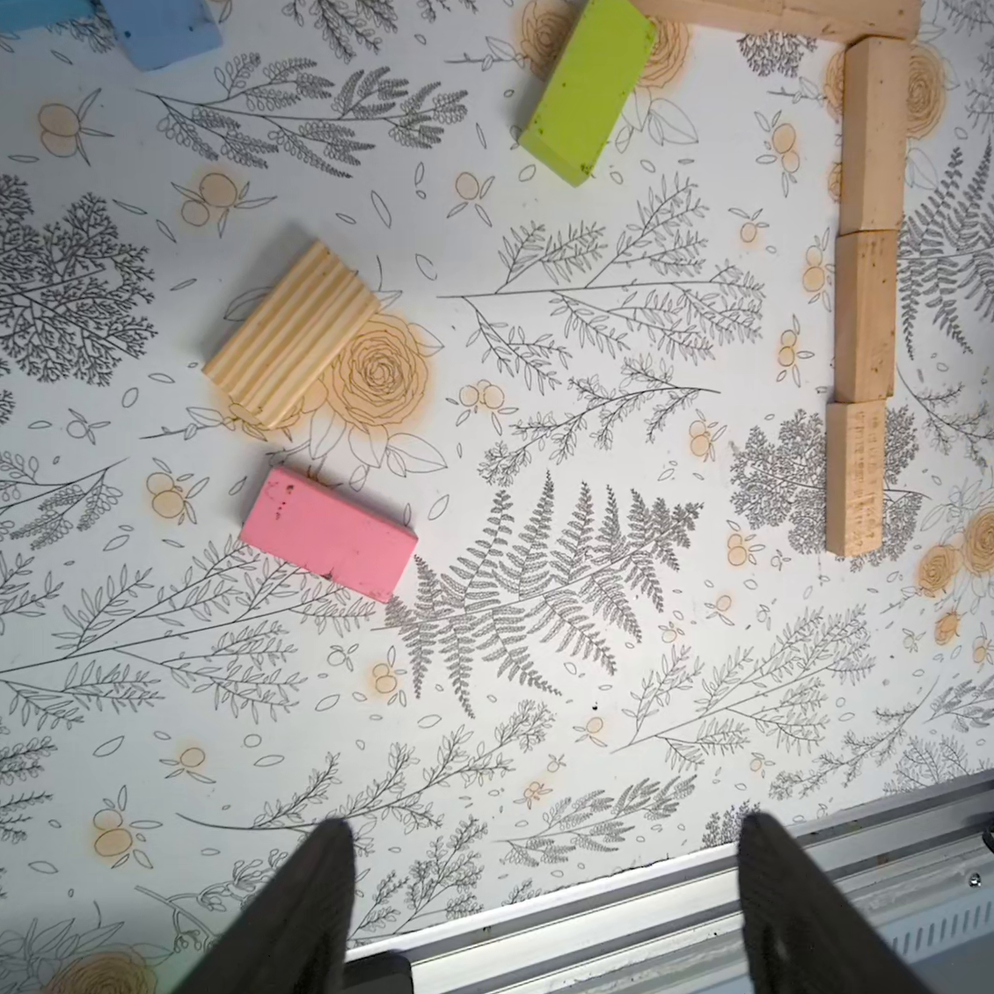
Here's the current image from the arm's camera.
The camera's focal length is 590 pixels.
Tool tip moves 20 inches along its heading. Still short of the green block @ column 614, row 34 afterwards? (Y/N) N
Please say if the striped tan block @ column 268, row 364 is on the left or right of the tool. left
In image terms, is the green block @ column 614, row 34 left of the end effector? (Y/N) N
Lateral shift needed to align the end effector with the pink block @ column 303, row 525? left 3.5 inches
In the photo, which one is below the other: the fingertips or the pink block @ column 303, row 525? the fingertips
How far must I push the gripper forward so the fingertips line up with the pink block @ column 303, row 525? 5.3 inches
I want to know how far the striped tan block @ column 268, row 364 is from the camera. 8.3 inches
